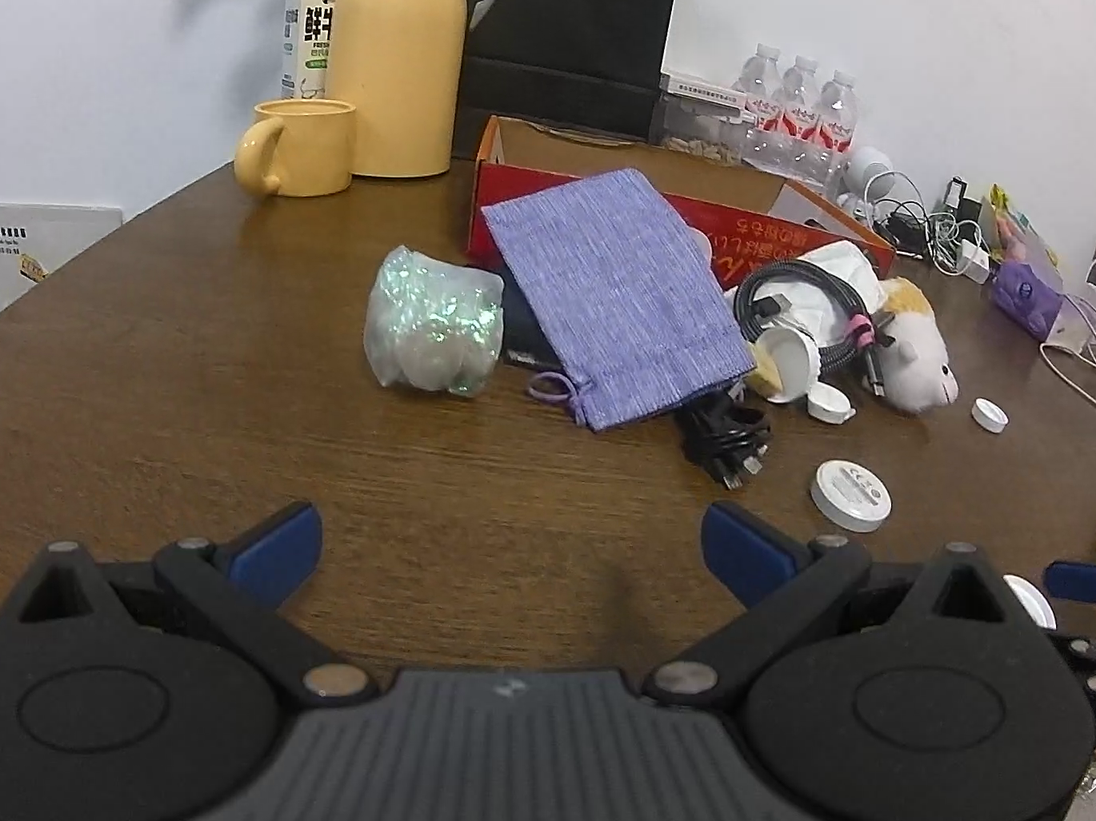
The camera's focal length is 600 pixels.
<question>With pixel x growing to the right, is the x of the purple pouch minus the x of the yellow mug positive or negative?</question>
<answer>positive</answer>
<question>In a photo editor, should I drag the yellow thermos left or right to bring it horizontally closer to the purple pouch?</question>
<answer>right</answer>
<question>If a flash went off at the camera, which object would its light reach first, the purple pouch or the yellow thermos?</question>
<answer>the purple pouch</answer>
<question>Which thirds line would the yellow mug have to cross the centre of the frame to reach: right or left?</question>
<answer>right</answer>
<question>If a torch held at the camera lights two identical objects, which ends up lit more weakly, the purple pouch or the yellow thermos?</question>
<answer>the yellow thermos</answer>
